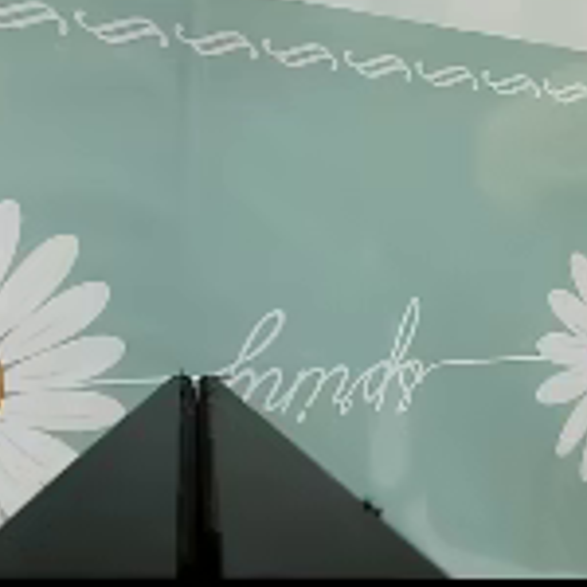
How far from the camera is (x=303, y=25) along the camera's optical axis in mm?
336

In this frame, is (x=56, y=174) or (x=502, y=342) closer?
(x=56, y=174)

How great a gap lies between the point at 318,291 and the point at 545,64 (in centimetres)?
14.8

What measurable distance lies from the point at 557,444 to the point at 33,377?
0.245 m

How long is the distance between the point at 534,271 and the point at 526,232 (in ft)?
0.058

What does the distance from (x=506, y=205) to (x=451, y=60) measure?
65mm

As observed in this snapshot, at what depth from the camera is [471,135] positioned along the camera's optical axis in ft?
1.265

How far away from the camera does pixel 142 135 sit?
0.997 feet

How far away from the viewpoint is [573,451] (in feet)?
1.431

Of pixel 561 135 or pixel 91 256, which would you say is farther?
pixel 561 135

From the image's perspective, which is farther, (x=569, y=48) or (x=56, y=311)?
(x=569, y=48)

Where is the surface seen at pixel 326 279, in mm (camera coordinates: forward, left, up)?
(351, -12, 5)

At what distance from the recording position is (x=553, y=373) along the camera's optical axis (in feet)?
1.392

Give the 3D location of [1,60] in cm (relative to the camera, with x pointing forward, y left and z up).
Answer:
(27.6, 8.8, 7.0)

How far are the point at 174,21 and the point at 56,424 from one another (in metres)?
0.137

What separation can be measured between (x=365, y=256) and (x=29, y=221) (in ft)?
0.435

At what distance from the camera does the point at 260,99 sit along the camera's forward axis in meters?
0.328

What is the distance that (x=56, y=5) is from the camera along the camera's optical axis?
11.17 inches

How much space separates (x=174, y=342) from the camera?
31.7 centimetres

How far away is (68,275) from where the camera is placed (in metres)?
0.293

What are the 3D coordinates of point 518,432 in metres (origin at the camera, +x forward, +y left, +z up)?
(0.415, -0.096, -0.059)
